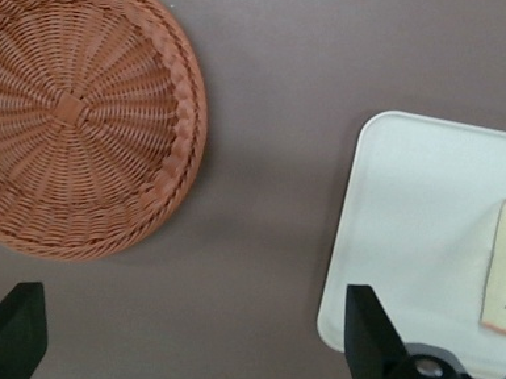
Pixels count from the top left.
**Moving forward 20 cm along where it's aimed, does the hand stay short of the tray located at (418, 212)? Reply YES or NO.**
YES.

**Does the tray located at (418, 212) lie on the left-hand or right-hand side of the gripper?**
right

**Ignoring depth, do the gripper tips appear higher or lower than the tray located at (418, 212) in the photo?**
Lower.

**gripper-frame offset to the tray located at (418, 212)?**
Right by 20.4 cm, down by 9.8 cm and forward by 35.7 cm.

